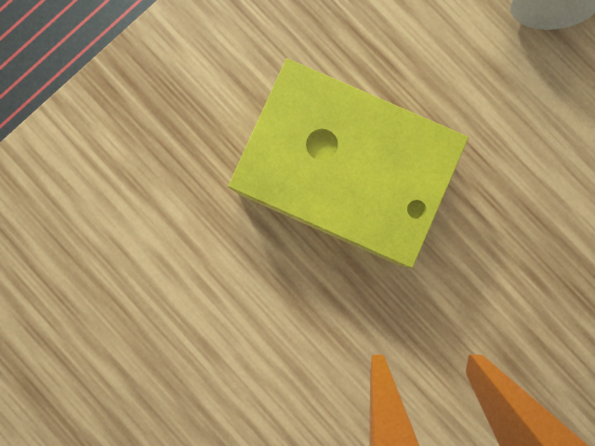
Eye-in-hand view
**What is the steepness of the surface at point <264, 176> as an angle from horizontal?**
0 degrees

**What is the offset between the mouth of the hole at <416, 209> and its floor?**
0.6 cm

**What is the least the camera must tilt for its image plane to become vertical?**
88 degrees

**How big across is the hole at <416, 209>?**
1.1 cm

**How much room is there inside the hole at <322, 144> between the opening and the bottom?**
0.5 cm

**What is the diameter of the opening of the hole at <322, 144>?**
1.9 cm

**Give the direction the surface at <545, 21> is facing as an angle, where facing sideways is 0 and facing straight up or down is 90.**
0 degrees

